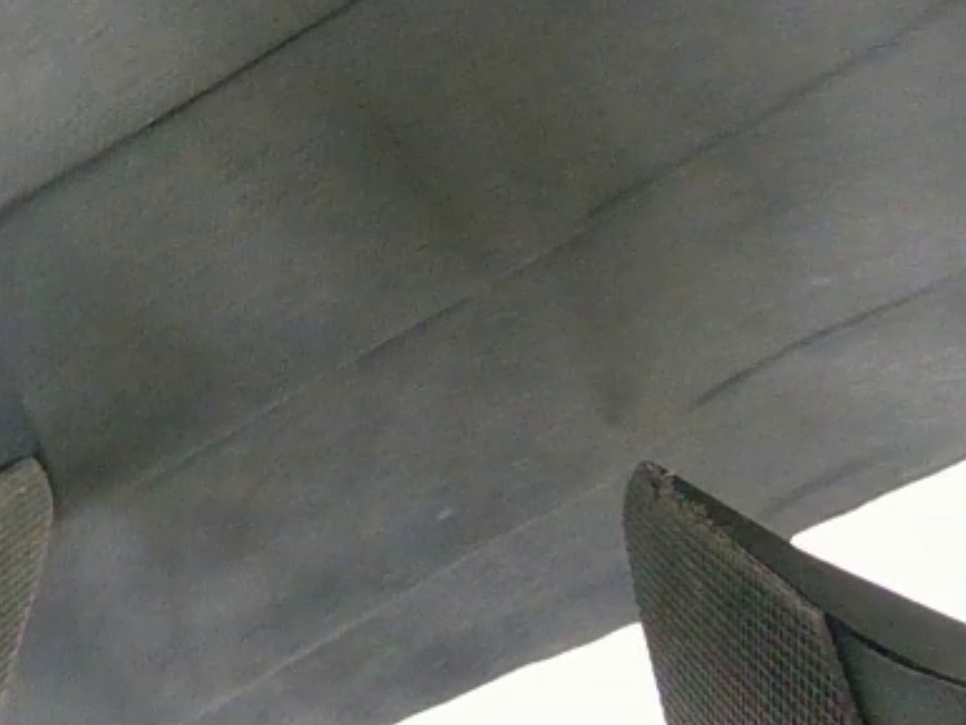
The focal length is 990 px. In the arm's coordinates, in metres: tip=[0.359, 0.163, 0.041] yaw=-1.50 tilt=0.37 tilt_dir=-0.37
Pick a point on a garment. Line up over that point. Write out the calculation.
Garment: at (345, 157)
Where the gripper would land: (319, 411)
Error right in the image ≈ 0.005 m
Error up in the image ≈ 0.044 m
Image right, in the arm's axes = (cos(yaw), sin(yaw)) = (cos(-1.50), sin(-1.50)) = (0.071, -0.997)
Image up, in the arm's axes = (-sin(yaw), cos(yaw)) = (0.997, 0.071)
Move = error right × image right + error up × image up = 0.005 × (0.071, -0.997) + 0.044 × (0.997, 0.071) = (0.044, -0.002) m
Target = tip + move = (0.359, 0.163) + (0.044, -0.002) = (0.403, 0.161) m
Distance to move = √(0.044² + (-0.002)²) = 0.044 m
Already lined up (within 0.02 m)? 0.044 ≥ 0.02, so no
